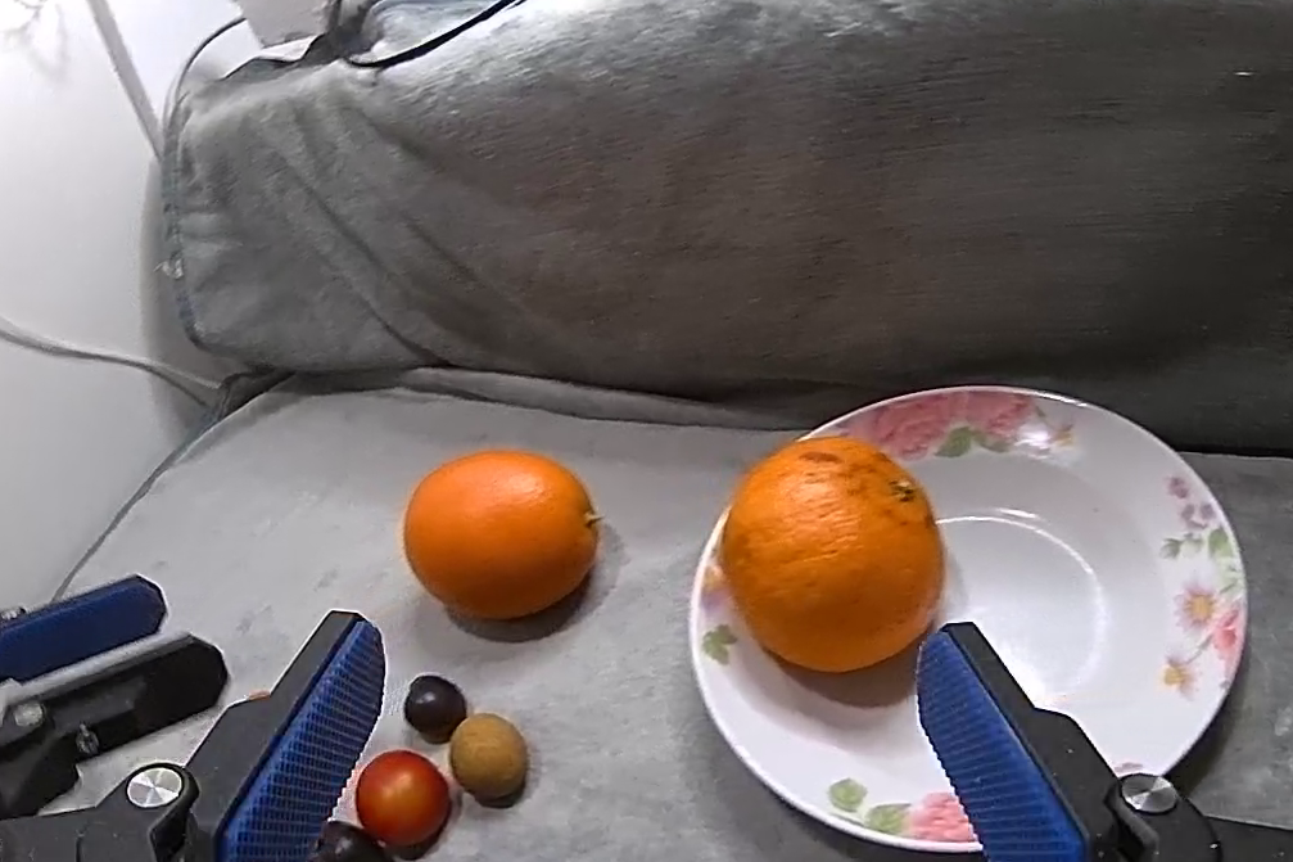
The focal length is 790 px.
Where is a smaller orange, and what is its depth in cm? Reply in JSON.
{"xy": [500, 529], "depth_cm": 27.1}
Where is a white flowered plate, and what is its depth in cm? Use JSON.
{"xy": [1092, 554], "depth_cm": 23.7}
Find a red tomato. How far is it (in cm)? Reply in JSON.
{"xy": [399, 791], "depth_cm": 22.4}
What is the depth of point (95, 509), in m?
0.431
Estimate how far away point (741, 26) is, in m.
0.243
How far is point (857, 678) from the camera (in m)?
0.235
